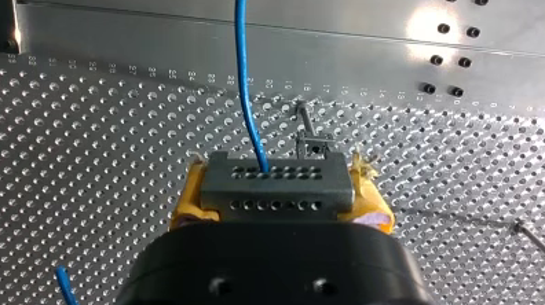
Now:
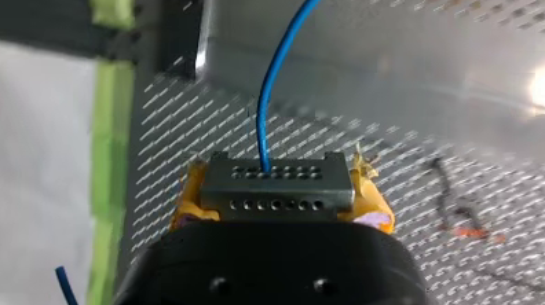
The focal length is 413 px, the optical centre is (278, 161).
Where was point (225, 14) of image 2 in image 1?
out of view
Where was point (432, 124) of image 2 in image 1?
[288, 68]
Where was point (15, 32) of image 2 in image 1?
out of view
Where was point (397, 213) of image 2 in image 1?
hidden
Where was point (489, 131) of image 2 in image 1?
[342, 68]
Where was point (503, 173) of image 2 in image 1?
[361, 109]
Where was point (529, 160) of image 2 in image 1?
[382, 92]
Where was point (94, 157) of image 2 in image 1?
out of view
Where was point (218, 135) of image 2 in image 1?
[60, 109]
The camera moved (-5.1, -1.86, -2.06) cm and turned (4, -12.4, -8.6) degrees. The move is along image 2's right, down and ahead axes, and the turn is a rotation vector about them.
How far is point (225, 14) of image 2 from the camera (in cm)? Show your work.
Match in image 1: out of view, so can't triangulate
Depth by eye ≈ 47.7 cm
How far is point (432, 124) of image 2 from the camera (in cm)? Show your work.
Match in image 1: (288, 68)
Lens distortion: small
With the camera's turn undone = (288, 68) rotated by (-4, 12.4, 8.6) degrees = (390, 105)
Disparity in x = 390 - 432 = -42 px
Pixels from centre = 390 - 278 = 112 px
Depth = (focal length · move right - pixels from centre · move ahead) / disparity = (413 · (-5.1) - 112 · (-2.06)) / (-42) = (-2106.3 - (-230.72)) / (-42) = -1875.58 / (-42) = 44.7 cm
